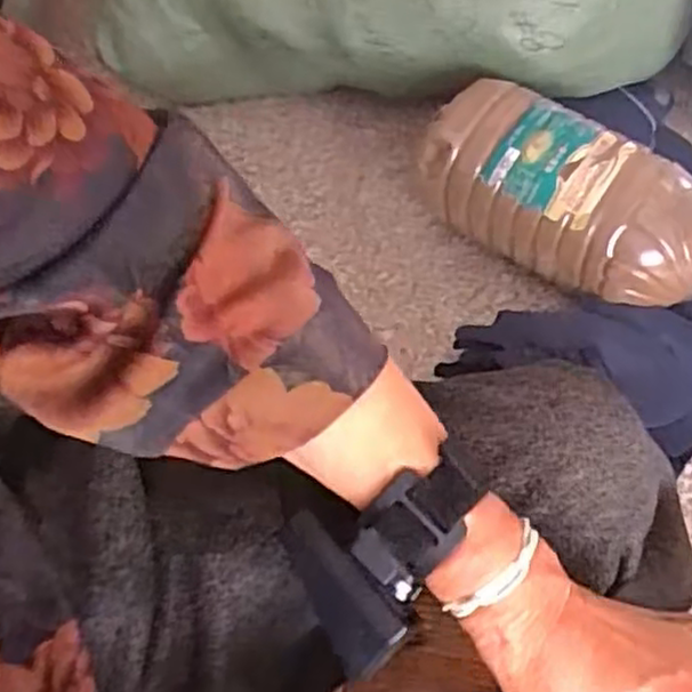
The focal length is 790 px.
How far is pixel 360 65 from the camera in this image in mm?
984

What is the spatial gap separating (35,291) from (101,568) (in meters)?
0.164

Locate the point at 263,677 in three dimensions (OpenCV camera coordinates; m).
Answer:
(-0.036, 0.165, 0.440)

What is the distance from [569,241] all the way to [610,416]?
1.639ft

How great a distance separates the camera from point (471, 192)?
88.0cm

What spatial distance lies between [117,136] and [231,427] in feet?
0.396

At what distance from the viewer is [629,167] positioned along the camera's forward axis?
79.3 centimetres

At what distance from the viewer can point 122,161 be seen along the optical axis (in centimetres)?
28.7

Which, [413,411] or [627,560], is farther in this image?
[627,560]

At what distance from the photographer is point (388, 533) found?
1.040ft

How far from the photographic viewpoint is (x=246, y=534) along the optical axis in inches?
15.86

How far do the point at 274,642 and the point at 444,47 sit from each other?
72.4cm

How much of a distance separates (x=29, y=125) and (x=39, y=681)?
0.237m

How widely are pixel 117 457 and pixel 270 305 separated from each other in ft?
0.512

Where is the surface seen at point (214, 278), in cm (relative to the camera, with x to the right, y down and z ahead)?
(-4.6, -2.7, 30.8)

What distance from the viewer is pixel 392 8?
90.8 centimetres

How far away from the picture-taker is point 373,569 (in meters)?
0.339

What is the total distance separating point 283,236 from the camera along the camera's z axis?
1.050 ft

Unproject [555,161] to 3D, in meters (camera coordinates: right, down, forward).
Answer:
(0.232, -0.205, 0.827)
